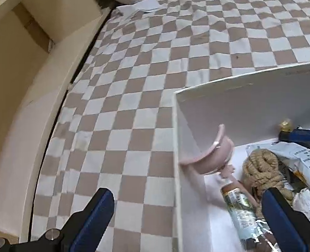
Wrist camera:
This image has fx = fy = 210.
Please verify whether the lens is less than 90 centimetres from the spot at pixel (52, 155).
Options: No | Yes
Yes
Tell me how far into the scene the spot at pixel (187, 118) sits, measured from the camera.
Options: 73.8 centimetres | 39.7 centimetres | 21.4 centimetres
21.4 centimetres
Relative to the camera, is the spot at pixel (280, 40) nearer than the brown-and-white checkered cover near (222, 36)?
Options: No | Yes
Yes
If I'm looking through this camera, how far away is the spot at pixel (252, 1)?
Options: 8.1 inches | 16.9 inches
16.9 inches
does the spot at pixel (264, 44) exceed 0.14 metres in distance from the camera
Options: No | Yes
Yes
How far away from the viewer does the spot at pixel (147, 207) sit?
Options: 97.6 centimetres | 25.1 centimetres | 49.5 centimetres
25.1 centimetres
